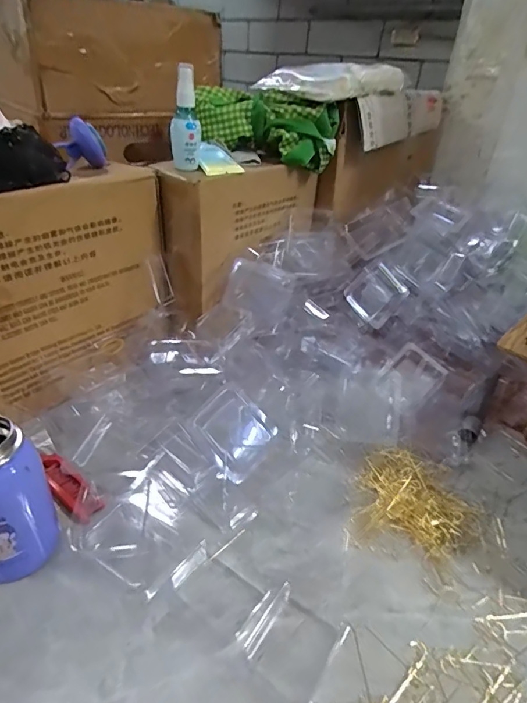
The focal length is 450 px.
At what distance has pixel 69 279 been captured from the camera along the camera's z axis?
21.54 inches

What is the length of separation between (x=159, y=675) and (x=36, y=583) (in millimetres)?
138

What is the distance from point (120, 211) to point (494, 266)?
0.589 m

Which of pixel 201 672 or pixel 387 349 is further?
pixel 387 349

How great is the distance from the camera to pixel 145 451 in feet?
1.638

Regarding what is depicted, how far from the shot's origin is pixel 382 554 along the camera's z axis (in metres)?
0.434

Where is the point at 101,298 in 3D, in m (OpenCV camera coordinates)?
(-0.216, -0.071, 0.595)

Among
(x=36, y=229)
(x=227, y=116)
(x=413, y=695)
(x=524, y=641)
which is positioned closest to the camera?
(x=413, y=695)

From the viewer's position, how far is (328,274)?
669 mm

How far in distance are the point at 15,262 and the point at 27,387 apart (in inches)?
6.32

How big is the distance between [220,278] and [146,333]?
0.136 m

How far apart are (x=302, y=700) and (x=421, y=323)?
0.510 m

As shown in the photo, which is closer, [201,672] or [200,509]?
[201,672]

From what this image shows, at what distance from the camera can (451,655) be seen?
1.198 feet

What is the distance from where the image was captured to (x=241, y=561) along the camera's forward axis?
0.427 m

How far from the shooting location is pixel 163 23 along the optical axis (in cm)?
69.5

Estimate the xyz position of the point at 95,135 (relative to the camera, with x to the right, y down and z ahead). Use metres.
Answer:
(-0.213, -0.273, 0.563)

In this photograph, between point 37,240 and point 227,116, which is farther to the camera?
point 227,116

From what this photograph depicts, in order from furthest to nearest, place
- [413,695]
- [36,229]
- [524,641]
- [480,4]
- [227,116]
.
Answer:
[480,4]
[227,116]
[36,229]
[524,641]
[413,695]

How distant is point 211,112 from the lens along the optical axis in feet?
2.217

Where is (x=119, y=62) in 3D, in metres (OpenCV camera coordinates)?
(-0.219, -0.438, 0.677)

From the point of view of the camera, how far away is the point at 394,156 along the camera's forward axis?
801mm

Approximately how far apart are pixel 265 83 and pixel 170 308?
0.367 metres
